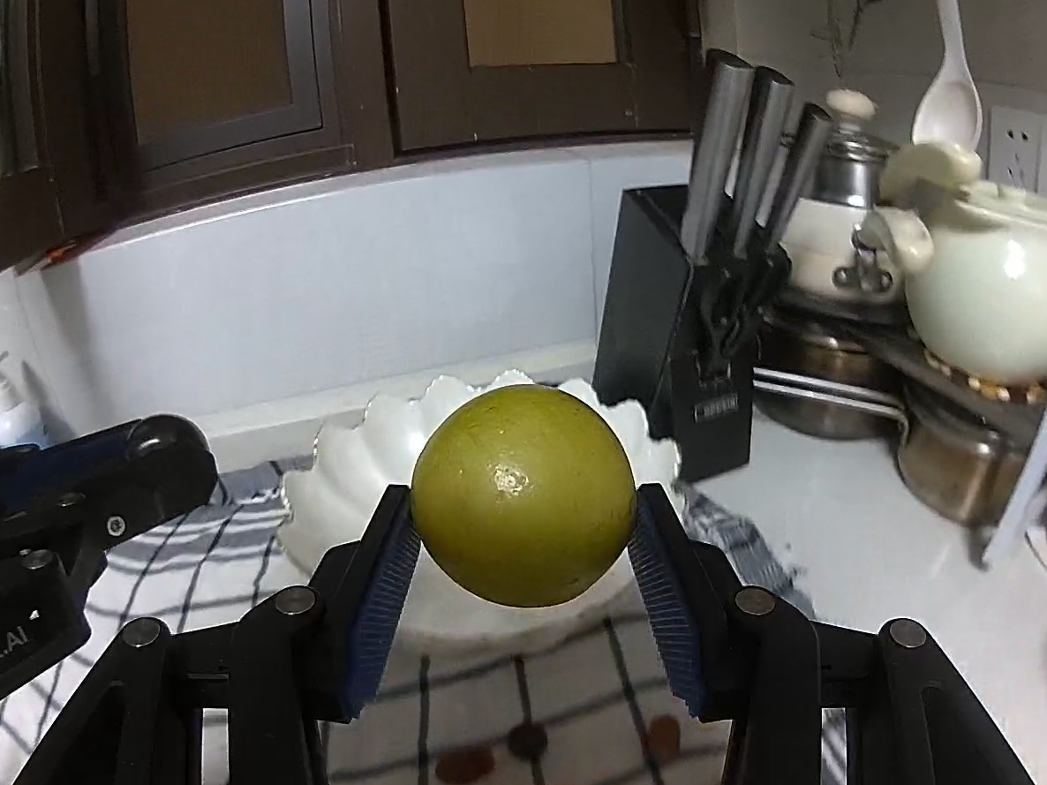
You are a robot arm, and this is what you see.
For a 110mm opening, is the larger yellow-green fruit narrow enough? Yes or no? yes
Could you estimate how far the larger yellow-green fruit is from the camera? No need to be exact. around 98mm
